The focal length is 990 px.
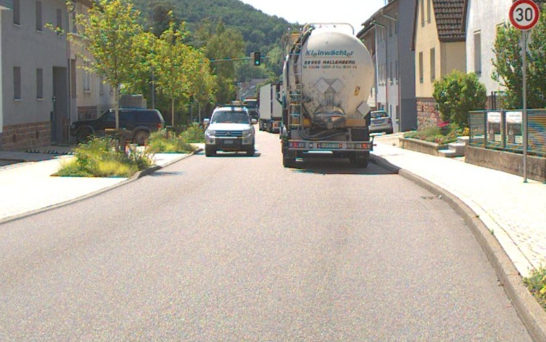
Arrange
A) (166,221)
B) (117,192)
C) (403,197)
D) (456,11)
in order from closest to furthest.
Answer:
(166,221) → (403,197) → (117,192) → (456,11)

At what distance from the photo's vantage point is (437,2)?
4536 centimetres

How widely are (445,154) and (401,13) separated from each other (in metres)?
30.6

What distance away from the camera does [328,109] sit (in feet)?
86.0

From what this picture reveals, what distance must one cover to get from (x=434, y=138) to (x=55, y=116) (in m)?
19.4

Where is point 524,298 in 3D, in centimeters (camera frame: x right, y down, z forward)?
(204, 98, 800)

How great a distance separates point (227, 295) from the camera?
27.8ft

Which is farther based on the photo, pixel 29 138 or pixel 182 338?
pixel 29 138

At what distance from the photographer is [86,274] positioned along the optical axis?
958 cm

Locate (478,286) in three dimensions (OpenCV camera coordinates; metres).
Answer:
(1.87, 1.00, 8.96)

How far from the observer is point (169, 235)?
12522 mm

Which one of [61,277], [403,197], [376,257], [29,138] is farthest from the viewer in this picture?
[29,138]

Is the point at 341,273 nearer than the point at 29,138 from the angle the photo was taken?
Yes

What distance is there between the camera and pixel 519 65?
25.9 metres

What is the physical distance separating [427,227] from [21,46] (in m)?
30.0

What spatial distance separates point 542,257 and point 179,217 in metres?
6.28

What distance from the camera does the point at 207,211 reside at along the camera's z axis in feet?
51.3

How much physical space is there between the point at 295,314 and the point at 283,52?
62.0 feet

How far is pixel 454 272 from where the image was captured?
9.80 meters

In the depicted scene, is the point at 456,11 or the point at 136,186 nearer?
the point at 136,186

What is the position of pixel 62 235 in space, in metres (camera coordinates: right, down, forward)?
(-2.62, 0.76, 12.49)

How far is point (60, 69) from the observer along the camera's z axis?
1941 inches

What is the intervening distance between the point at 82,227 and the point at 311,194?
605 centimetres
